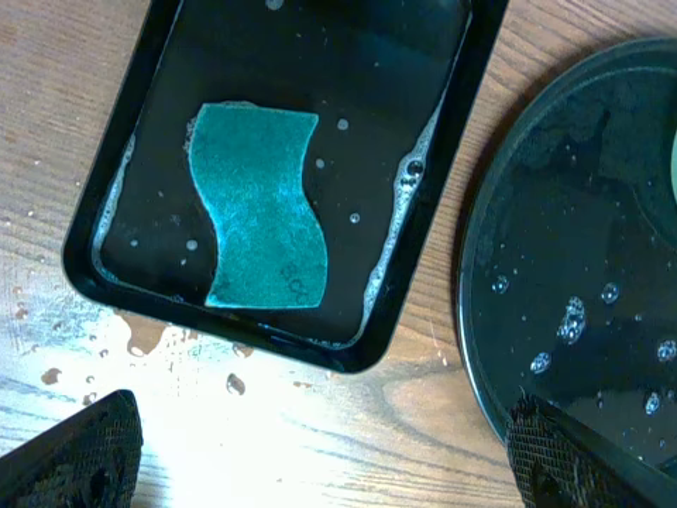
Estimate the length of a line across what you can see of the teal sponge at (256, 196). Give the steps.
True span ~ 12.6 cm
Edges: (250, 103), (264, 308)
Span in pixels = sqrt((264 - 250)**2 + (308 - 103)**2) = 205 px
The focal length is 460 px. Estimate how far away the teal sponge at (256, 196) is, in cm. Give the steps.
Depth = focal length * true span / span in pixels = 460 * 12.6 / 205 = 28.3 cm
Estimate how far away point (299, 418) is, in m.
0.307
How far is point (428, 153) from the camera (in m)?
0.308
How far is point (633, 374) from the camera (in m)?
0.365
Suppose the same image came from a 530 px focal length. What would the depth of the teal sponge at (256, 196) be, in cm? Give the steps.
Depth = focal length * true span / span in pixels = 530 * 12.6 / 205 = 32.6 cm
